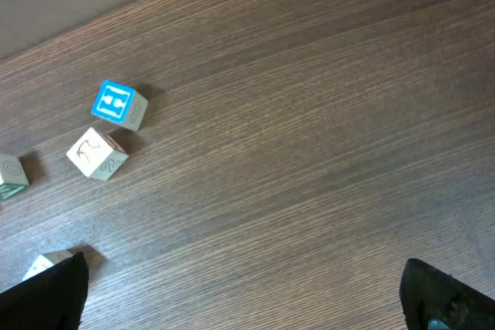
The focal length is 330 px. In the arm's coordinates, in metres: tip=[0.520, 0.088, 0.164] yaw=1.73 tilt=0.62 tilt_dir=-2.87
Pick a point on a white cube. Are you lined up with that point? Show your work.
White cube: pixel (97, 154)
Spot straight below the gripper: (261, 237)
Error right in the image ≈ -0.131 m
Error up in the image ≈ 0.064 m
Image right, in the arm's axes = (cos(yaw), sin(yaw)) = (cos(1.73), sin(1.73)) = (-0.159, 0.987)
Image up, in the arm's axes = (-sin(yaw), cos(yaw)) = (-0.987, -0.159)
Move = error right · image right + error up · image up = -0.131 · (-0.159, 0.987) + 0.064 · (-0.987, -0.159) = (-0.042, -0.139) m
Target = tip + move = (0.520, 0.088) + (-0.042, -0.139) = (0.478, -0.051) m
Distance to move = √((-0.042)² + (-0.139)²) = 0.145 m
Lined up (within 0.02 m)? 0.145 ≥ 0.02, so no
